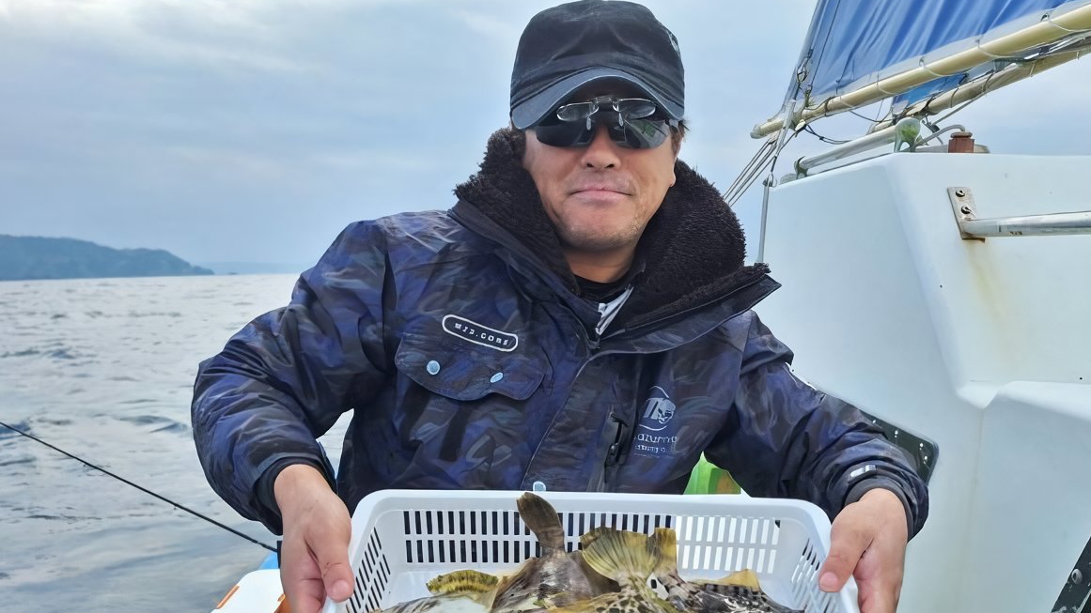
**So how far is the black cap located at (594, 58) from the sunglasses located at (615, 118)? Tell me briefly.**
About 6.6 cm, straight-line.

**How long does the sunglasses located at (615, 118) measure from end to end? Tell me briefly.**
14.8 cm, roughly.

